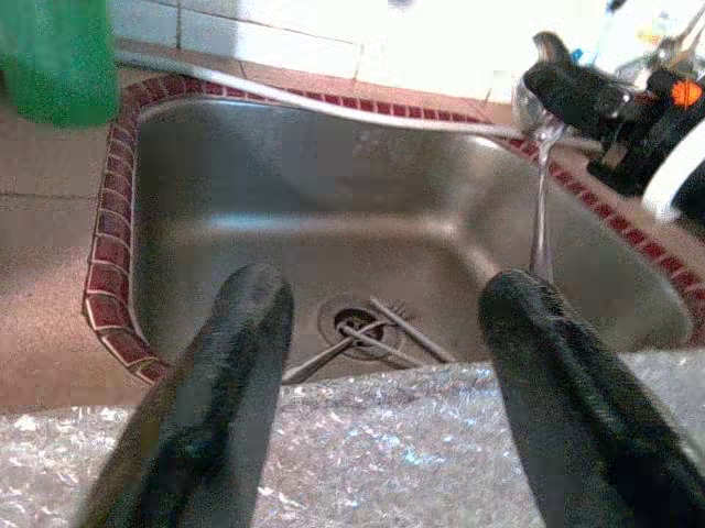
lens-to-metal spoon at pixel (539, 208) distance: 0.47 metres
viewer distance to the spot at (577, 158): 0.51 metres
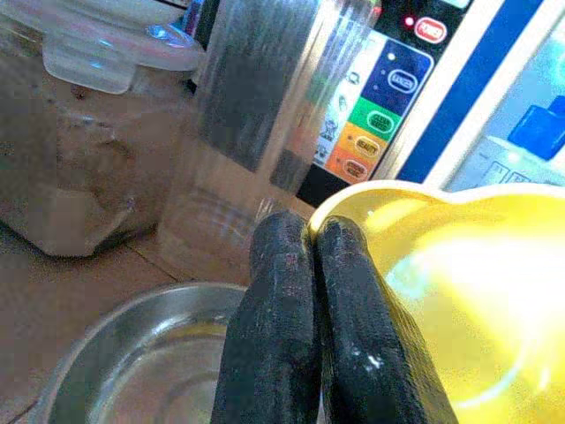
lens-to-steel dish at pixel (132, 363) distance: 0.19 metres
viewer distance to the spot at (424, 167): 0.25 metres
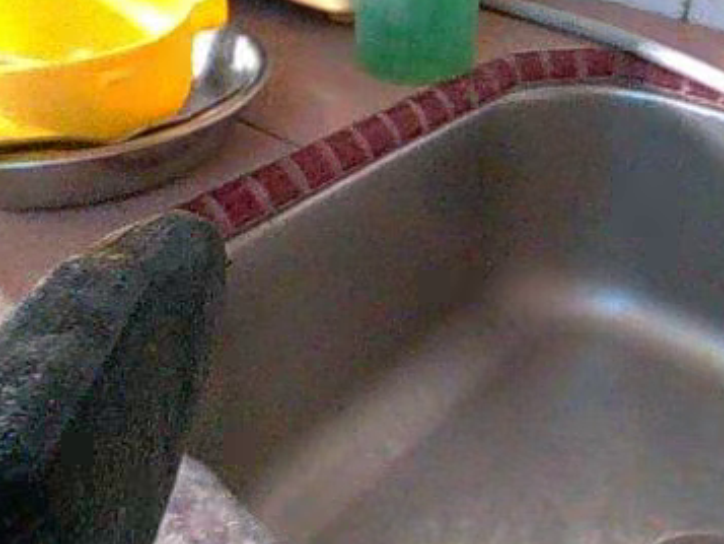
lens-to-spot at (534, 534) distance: 0.38 metres
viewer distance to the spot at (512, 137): 0.42 metres
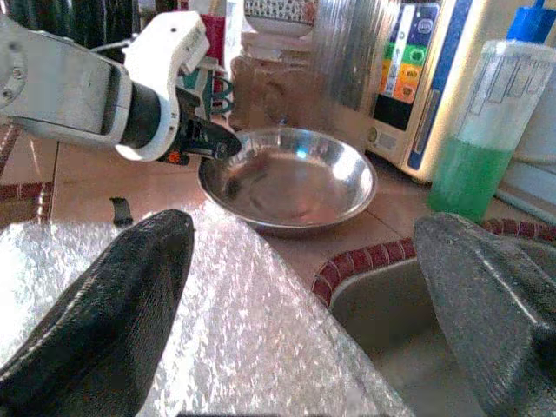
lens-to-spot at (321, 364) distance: 0.17 metres
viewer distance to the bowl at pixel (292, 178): 0.37 metres
